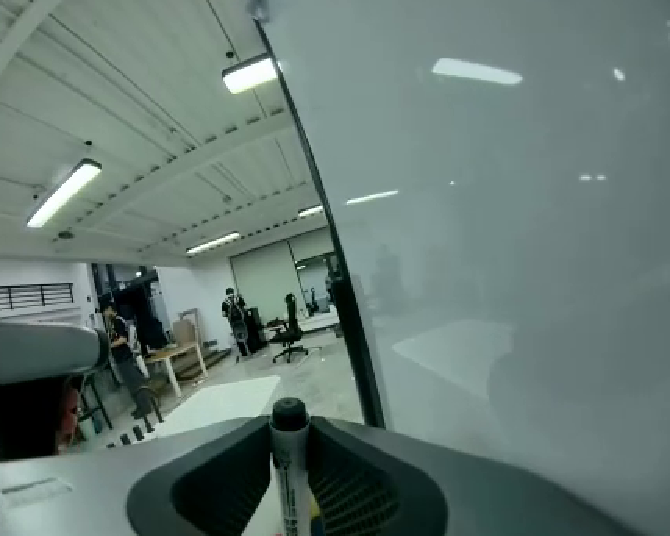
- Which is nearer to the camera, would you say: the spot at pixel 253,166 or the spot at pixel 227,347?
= spot at pixel 253,166
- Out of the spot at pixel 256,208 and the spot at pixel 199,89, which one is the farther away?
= spot at pixel 256,208
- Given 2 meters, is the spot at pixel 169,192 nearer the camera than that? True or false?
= False.
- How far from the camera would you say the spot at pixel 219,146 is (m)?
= 2.23
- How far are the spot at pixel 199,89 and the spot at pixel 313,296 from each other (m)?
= 3.61
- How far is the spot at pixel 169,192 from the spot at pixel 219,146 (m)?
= 1.10
